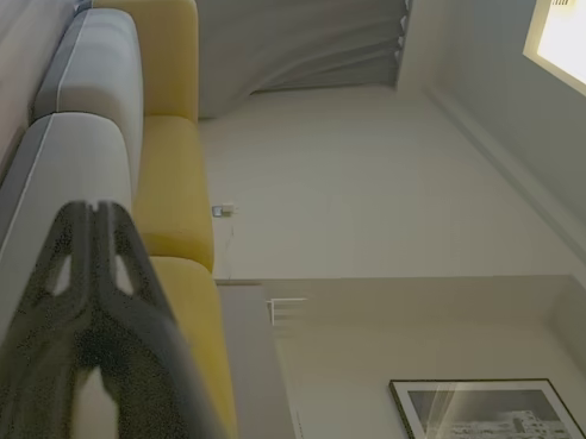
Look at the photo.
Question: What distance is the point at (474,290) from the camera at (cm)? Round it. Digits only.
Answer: 293

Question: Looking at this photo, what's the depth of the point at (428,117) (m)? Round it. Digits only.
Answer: 4.12

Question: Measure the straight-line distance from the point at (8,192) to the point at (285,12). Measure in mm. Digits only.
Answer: 2691

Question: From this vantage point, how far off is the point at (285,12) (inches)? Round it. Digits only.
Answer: 144

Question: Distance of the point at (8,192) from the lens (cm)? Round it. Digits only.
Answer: 137

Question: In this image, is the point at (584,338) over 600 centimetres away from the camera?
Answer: no

